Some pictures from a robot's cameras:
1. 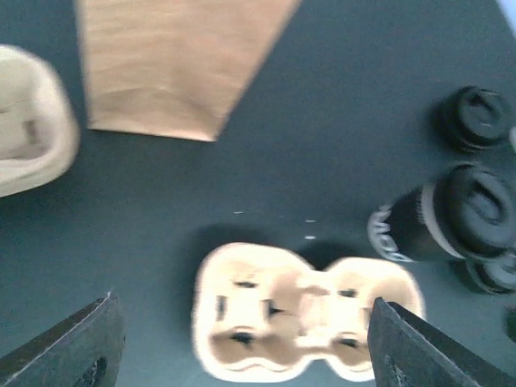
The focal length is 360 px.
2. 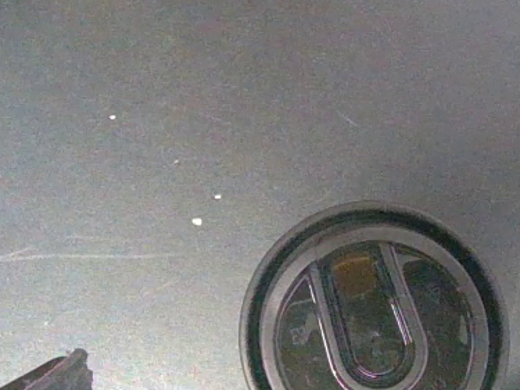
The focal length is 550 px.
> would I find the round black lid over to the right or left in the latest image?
Right
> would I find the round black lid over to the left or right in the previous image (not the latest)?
Right
